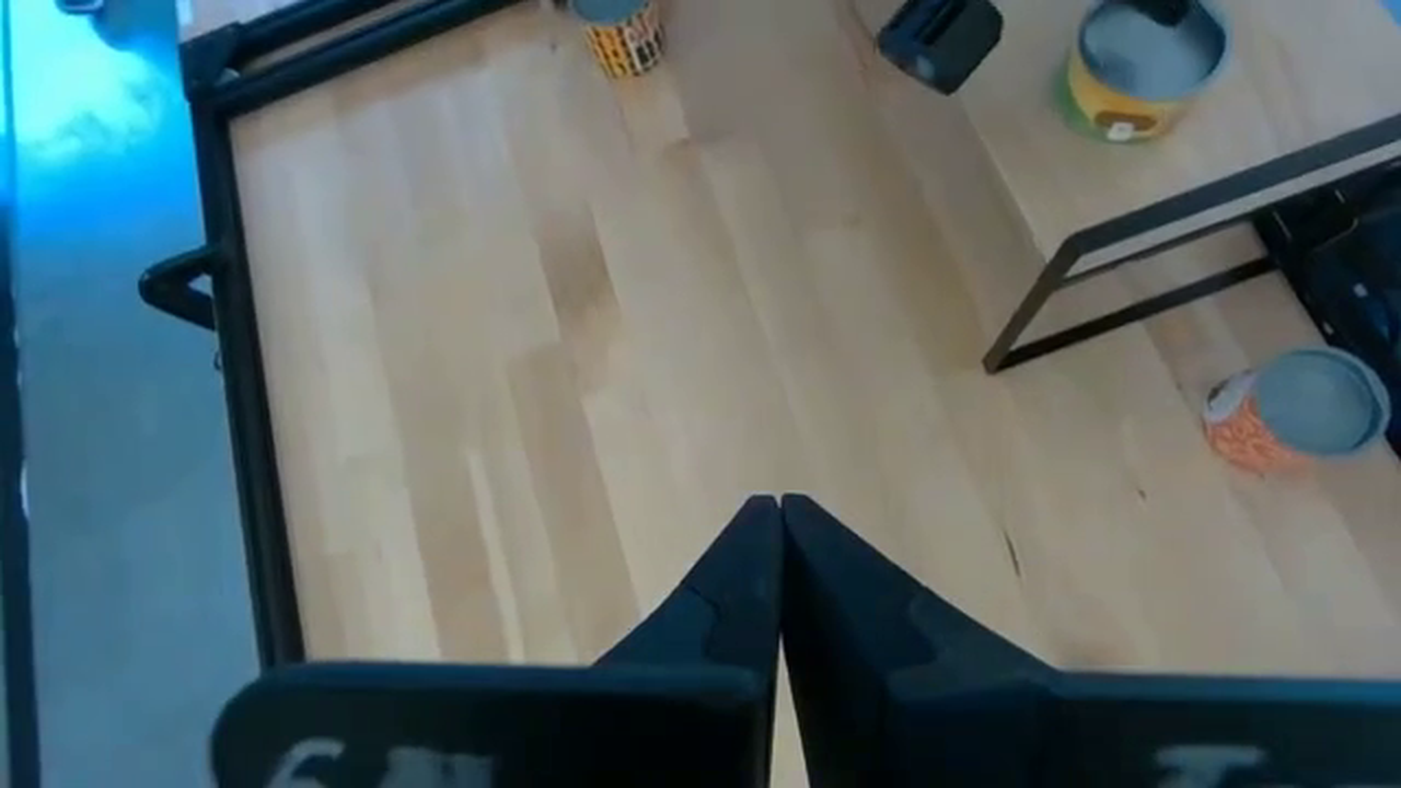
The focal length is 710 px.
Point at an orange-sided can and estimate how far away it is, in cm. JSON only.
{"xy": [624, 31], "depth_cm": 53.4}
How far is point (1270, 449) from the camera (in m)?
0.399
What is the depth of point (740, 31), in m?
0.573
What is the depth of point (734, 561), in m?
0.080
